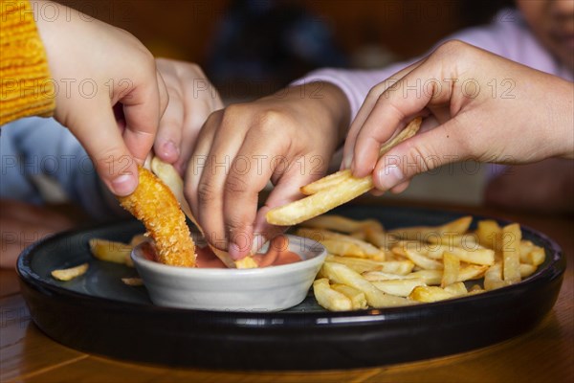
[request] how long is the thing, the dark ceramic platter seen at (270, 332)
[reply] approximately 24.0 cm
[request] From where the camera stands, is the dark ceramic platter seen at (270, 332) or the golden fried nugget seen at (162, 219) closer?
[reply] the dark ceramic platter
[request] From this photo, how wide is the golden fried nugget seen at (162, 219)?
[reply] approximately 2.1 cm
